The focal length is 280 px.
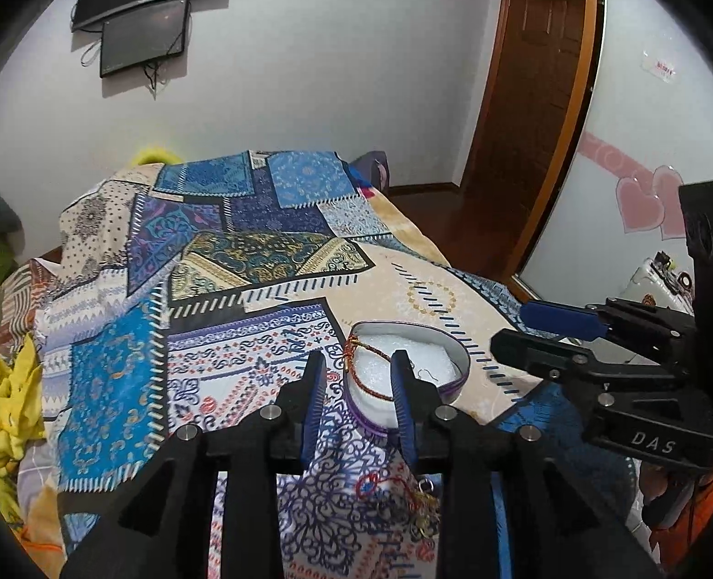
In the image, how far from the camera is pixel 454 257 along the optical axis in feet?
4.93

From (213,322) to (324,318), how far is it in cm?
11.2

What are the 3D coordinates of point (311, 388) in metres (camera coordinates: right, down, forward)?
(-0.016, 0.035, 0.095)

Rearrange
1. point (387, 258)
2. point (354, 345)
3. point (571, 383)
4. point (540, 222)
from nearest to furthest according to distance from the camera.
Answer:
point (571, 383) < point (354, 345) < point (387, 258) < point (540, 222)

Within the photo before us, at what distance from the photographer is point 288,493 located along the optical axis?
0.15m

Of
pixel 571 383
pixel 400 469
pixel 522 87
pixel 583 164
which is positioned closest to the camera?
pixel 571 383

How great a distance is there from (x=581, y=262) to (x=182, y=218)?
132.5 centimetres

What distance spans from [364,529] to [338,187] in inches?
26.38

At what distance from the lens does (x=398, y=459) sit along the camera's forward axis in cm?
17.6

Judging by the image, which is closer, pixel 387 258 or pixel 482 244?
pixel 387 258

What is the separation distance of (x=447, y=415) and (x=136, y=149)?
1466 mm

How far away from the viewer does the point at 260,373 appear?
8.89 inches

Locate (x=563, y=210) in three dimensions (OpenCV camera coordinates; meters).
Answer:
(0.848, -0.326, 0.897)

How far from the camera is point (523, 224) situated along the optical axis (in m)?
1.62

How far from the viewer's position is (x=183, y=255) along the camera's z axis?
11.99 inches

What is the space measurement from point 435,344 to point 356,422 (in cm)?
9.1

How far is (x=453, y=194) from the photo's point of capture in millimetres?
2130

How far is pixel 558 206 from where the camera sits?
0.91m

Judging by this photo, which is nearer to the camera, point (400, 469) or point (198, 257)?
point (400, 469)

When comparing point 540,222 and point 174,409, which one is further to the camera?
point 540,222

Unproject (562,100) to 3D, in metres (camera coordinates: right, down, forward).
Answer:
(1.211, -1.119, 1.036)

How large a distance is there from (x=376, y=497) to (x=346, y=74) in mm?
1611

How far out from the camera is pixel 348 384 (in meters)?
0.19
